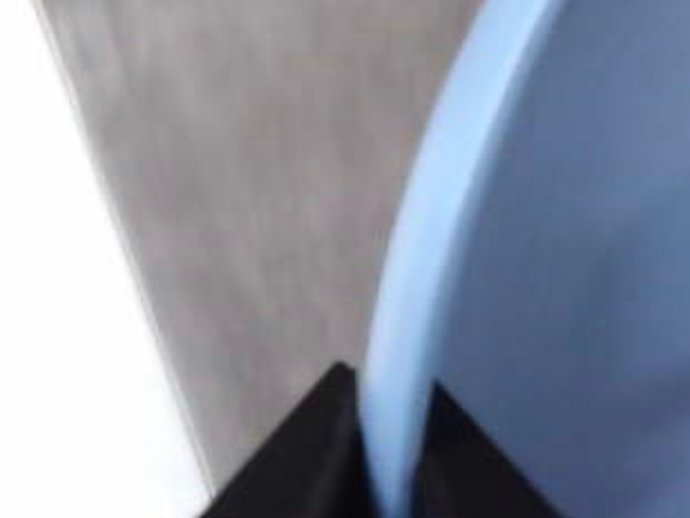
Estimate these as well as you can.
The depth of the spot at pixel 286,425 is 11 centimetres.
The depth of the spot at pixel 633,18 is 15 centimetres.
The depth of the spot at pixel 472,322 is 15 centimetres.
The depth of the spot at pixel 530,512 is 9 centimetres.
The depth of the spot at pixel 454,215 is 10 centimetres.
The depth of the spot at pixel 159,429 is 31 centimetres.
The actual distance between the spot at pixel 633,18 and the spot at pixel 472,322 is close to 5 centimetres.
The photo places the spot at pixel 231,56 at a depth of 37 centimetres.
